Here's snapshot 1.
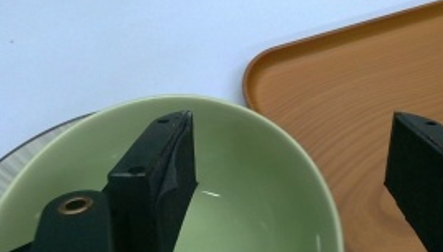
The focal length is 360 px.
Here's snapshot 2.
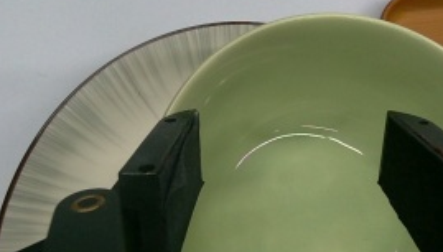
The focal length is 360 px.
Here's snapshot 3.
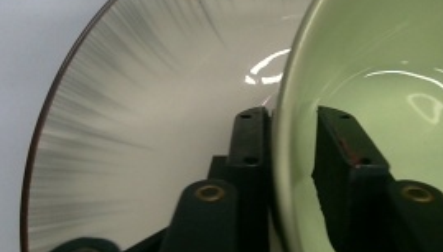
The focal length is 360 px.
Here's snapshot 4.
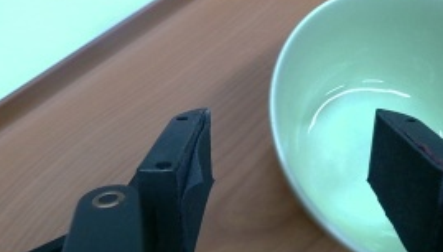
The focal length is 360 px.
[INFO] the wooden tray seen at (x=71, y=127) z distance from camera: 19.2 centimeters
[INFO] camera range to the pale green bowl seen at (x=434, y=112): 18.0 centimeters
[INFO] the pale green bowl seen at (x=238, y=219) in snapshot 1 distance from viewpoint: 18.3 centimeters
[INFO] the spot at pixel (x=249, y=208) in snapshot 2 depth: 14.3 centimeters
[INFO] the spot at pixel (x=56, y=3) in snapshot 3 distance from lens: 13.5 centimeters
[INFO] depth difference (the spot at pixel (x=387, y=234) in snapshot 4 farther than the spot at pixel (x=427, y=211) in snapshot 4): 9.1 centimeters
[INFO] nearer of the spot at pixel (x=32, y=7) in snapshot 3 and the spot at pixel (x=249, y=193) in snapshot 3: the spot at pixel (x=249, y=193) in snapshot 3
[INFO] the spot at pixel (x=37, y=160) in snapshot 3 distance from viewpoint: 9.7 centimeters
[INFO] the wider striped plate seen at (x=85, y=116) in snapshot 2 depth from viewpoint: 14.6 centimeters
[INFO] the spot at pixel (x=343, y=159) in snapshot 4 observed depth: 18.6 centimeters
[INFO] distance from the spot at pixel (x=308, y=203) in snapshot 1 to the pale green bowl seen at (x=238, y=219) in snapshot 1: 5.2 centimeters
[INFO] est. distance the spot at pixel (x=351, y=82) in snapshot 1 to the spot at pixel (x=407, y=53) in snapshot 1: 5.5 centimeters
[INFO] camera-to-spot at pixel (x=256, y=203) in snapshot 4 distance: 18.0 centimeters
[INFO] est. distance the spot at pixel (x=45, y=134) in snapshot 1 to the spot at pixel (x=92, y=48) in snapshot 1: 8.4 centimeters
